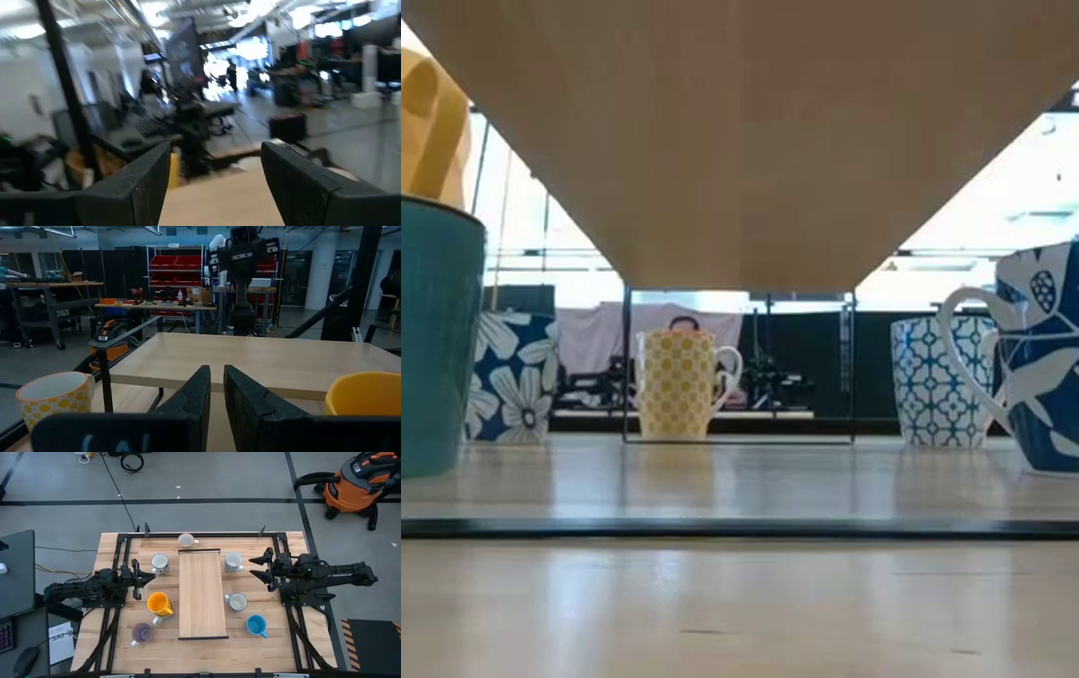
### Do you need to move left to be aligned with the dotted mug seen at 53,398?
yep

### What lateral offset do the fingertips have to make up to be aligned with the yellow mug seen at 363,401?
Seen from the wrist camera, the yellow mug seen at 363,401 is offset from the fingertips by 114 mm right.

### Estimate how much forward motion is left before the fingertips come level with the yellow mug seen at 363,401.
For the fingertips to be even with the yellow mug seen at 363,401, the arm must advance 33 mm.

